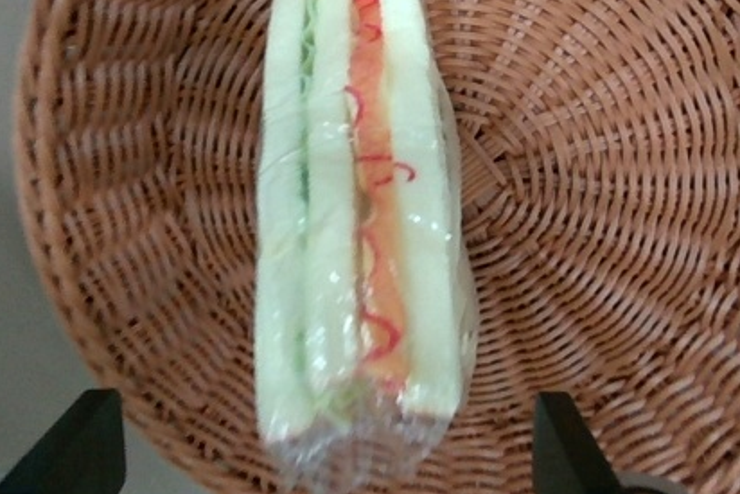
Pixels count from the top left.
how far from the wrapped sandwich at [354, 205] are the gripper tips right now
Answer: 1.9 in.
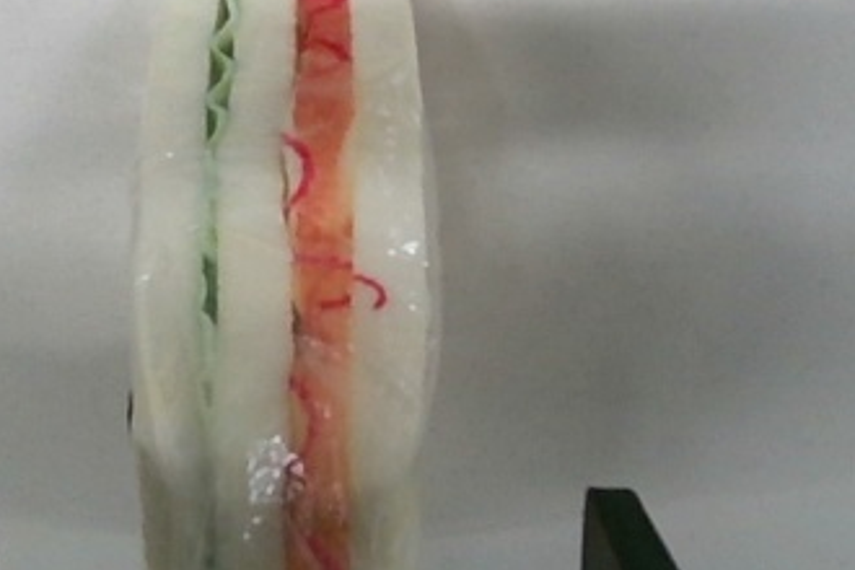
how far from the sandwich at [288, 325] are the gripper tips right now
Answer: 1.2 in.
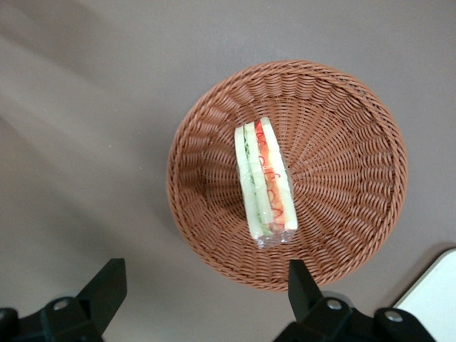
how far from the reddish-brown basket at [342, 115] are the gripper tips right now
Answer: 11.0 in.
